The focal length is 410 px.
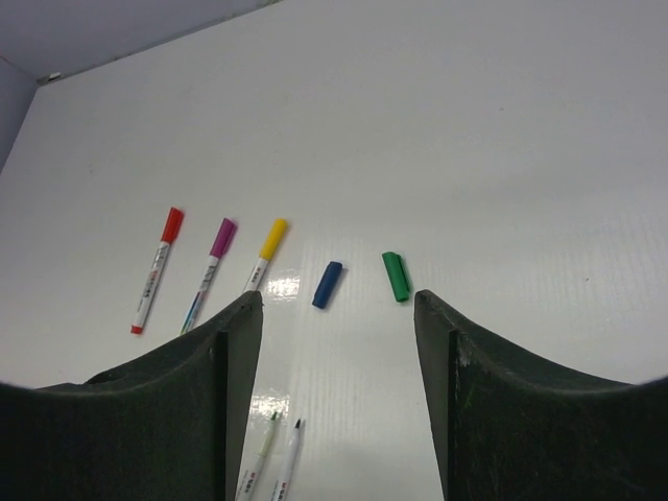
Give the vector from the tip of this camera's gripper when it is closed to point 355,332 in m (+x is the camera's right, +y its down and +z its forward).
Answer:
(0.013, 0.046, 0.182)

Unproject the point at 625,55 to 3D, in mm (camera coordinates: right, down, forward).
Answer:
(231, -163, 329)

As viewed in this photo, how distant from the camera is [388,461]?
0.940 ft

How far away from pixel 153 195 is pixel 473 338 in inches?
18.96

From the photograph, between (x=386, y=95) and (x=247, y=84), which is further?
(x=247, y=84)

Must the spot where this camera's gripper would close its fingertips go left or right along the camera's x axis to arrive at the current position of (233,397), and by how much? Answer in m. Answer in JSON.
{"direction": "left", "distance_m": 0.027}

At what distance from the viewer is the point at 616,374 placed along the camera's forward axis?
0.835 feet

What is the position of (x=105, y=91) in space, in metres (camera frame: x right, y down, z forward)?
(-0.367, -0.257, 0.633)

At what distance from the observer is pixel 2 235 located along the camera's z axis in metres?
0.593

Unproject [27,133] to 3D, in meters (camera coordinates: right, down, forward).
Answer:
(-0.528, -0.207, 0.682)

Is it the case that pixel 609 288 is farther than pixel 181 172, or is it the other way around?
pixel 181 172

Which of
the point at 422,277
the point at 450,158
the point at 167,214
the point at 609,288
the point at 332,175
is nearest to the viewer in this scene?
the point at 609,288

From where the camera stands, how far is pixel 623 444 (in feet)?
0.145

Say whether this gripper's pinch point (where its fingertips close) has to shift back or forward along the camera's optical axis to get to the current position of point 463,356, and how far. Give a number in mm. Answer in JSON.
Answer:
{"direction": "back", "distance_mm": 60}

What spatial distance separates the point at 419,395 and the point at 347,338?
2.83 inches

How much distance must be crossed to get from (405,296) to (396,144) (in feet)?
0.495

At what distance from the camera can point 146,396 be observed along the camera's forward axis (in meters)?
0.062

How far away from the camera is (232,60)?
534 mm

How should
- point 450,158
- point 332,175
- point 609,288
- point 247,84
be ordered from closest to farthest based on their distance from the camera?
point 609,288
point 450,158
point 332,175
point 247,84

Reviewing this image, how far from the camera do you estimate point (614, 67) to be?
1.081ft

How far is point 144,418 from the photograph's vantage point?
0.200 feet

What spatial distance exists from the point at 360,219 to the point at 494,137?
0.134m

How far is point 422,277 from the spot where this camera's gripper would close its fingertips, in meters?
0.189

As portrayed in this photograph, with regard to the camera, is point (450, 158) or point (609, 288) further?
point (450, 158)

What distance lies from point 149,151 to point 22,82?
0.420m

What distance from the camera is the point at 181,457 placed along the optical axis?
0.074 meters

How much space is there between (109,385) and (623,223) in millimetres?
324
